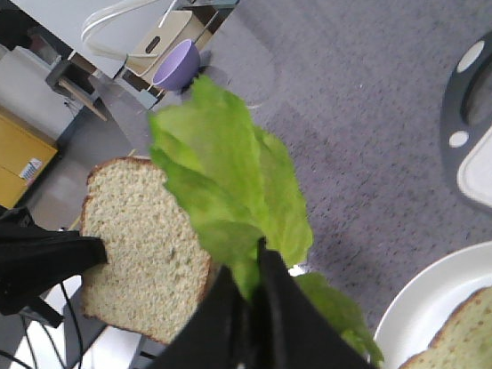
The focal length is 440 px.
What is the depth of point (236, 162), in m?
0.113
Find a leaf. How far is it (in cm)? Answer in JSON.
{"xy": [341, 311], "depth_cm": 15.0}
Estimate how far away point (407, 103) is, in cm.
44.6
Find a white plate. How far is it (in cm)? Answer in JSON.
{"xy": [423, 304], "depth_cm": 30.3}
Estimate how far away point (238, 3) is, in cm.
109.2
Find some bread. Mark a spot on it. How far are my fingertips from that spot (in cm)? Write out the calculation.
Where the fingertips would meet: pixel (255, 287), depth ≈ 11.7 cm
Bread: pixel (149, 288), depth ≈ 31.2 cm
Ahead = object depth − fingertip depth = 31.2 − 11.7 = 19.5 cm
Right of the fingertips ≈ -7.0 cm
Down from the fingertips ≈ 5.4 cm
Total distance = √(ahead² + right² + down²) = √(19.5² + (-7.0)² + 5.4²) = 21.4 cm
